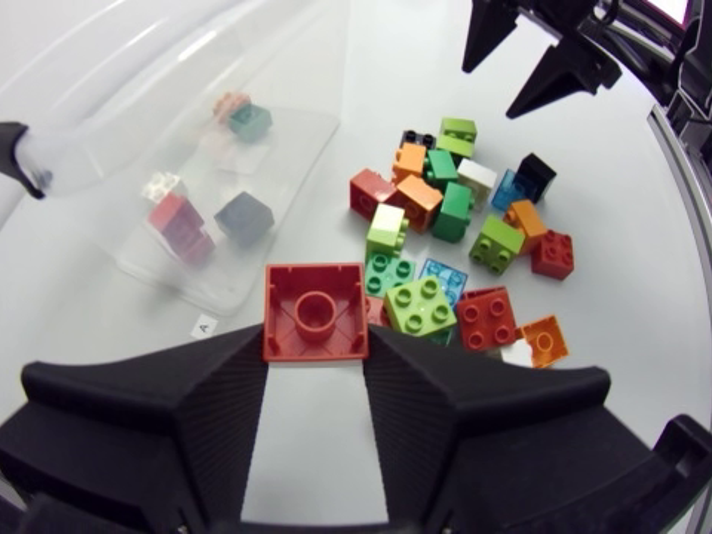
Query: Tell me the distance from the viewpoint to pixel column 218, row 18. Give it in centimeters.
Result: 25.3 cm or so.
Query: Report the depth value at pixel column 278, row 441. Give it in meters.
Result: The depth is 0.183 m.
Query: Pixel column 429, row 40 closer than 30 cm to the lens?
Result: No.
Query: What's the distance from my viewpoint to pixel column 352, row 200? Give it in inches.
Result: It's 10.2 in away.
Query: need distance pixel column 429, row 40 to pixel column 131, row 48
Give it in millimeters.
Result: Estimated: 429 mm.
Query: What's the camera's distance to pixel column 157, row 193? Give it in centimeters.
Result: That's 10.3 cm.
